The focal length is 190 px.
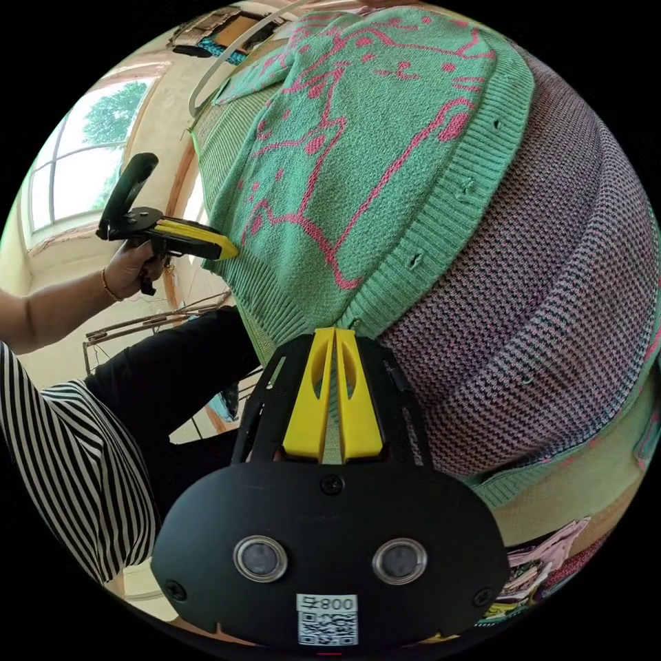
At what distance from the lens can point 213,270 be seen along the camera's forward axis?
31.3 cm

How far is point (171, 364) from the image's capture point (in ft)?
1.018
